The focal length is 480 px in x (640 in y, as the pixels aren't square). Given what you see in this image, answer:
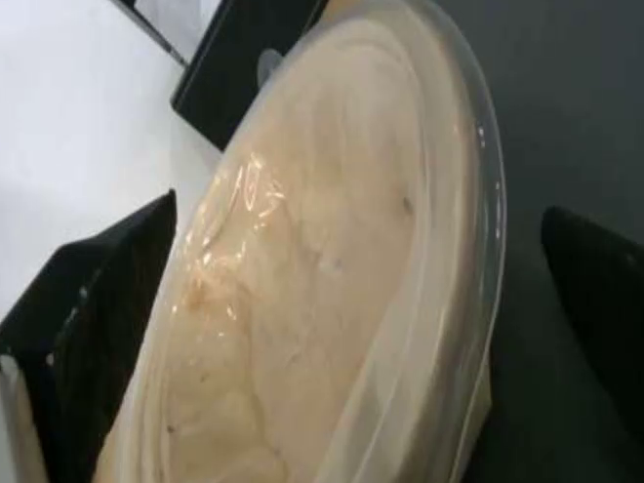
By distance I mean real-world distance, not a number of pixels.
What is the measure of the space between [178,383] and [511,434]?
0.413 ft

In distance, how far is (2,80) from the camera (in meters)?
0.557

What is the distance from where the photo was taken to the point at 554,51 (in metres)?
0.182

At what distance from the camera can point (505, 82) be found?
0.198m

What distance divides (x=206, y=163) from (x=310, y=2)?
233mm

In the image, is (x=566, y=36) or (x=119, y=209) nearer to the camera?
(x=566, y=36)

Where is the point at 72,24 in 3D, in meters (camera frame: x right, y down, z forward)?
(-0.305, -0.199, 0.571)

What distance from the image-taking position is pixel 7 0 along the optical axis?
546mm

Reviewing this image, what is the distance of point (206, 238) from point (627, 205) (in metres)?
0.176

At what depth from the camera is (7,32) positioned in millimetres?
551

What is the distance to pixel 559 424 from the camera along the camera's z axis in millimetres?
126

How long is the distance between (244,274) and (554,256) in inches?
5.70

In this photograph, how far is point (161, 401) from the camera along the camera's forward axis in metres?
0.185

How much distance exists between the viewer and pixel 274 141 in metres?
0.220

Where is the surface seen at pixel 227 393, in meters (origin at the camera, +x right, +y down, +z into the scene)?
(-0.037, 0.045, 0.190)

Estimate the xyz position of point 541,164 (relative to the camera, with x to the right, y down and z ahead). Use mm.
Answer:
(76, -20, 165)

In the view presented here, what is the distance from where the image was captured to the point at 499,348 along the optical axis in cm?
15.0

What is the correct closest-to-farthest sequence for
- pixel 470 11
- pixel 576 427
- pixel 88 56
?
pixel 576 427 < pixel 470 11 < pixel 88 56

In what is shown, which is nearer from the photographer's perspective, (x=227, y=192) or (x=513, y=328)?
(x=513, y=328)

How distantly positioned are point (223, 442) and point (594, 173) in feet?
0.465

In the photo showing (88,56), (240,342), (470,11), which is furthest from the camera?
(88,56)

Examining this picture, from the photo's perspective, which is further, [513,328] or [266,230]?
[266,230]

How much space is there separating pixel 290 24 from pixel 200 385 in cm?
36.9
